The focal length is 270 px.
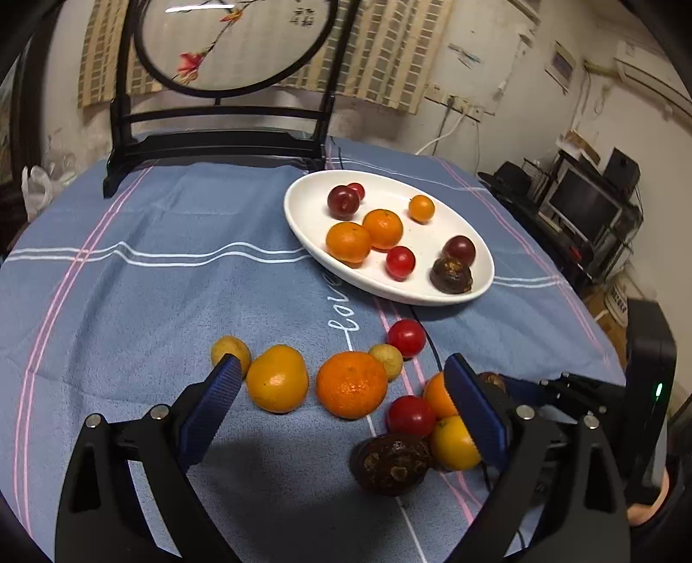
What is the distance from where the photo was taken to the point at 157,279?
0.193 metres

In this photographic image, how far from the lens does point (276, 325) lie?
19.6cm

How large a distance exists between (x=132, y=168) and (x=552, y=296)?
2.375 feet

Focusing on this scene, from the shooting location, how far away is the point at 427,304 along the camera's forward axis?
223mm

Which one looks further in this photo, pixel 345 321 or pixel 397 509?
pixel 345 321

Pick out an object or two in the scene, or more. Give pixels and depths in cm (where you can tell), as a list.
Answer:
- yellow-orange fruit (277, 379): 13.7 cm
- white oval plate (312, 225): 28.6 cm
- monitor (584, 204)
- round painted screen (216, 108): 30.0 cm
- orange mandarin (351, 384): 14.4 cm

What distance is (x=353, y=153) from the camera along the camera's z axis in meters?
0.534

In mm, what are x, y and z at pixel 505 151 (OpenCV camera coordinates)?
(912, -742, 1139)

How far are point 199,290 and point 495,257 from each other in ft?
1.311

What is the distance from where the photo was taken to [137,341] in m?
0.150

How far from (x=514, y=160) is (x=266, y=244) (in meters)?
1.573

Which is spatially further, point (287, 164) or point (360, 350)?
point (287, 164)

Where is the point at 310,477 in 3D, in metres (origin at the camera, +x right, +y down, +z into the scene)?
(-0.018, 0.112, 0.125)

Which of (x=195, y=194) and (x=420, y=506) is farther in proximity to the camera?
(x=195, y=194)

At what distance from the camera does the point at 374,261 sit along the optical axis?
0.270 metres

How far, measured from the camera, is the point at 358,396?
0.142 meters

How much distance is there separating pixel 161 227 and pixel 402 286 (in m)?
0.266

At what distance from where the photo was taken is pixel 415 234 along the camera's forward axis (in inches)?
13.25
